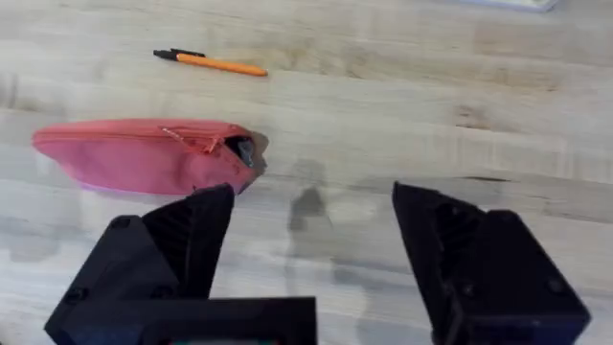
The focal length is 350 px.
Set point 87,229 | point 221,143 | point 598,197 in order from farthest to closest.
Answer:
point 87,229 > point 598,197 > point 221,143

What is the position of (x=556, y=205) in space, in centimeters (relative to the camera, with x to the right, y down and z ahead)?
(28.2, 4.4, 40.1)

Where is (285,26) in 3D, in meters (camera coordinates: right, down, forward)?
(-0.031, -0.178, 0.441)

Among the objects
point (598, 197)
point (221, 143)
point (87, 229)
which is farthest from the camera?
point (87, 229)

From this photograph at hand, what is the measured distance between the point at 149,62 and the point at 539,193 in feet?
1.639

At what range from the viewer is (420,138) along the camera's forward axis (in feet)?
1.371

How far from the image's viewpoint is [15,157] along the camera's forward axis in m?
0.449

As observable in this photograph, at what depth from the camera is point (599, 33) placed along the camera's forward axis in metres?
0.415

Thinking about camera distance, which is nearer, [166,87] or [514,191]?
[514,191]

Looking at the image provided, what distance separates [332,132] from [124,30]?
0.303m

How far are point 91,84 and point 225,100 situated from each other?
178 millimetres

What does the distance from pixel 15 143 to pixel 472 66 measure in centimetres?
58.2

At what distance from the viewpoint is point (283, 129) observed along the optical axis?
0.429 m

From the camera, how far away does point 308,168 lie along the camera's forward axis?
1.388 feet

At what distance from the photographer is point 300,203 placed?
0.420 metres

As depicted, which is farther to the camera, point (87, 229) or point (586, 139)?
point (87, 229)

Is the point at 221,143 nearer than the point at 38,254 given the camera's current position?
Yes

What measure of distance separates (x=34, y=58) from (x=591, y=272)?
2.393 feet

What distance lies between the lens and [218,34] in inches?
17.55

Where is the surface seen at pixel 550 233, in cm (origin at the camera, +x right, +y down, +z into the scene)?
(27.2, 7.5, 39.9)

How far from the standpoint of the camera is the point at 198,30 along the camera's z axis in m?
0.448

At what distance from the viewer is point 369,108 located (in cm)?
42.5

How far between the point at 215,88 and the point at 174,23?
0.103m
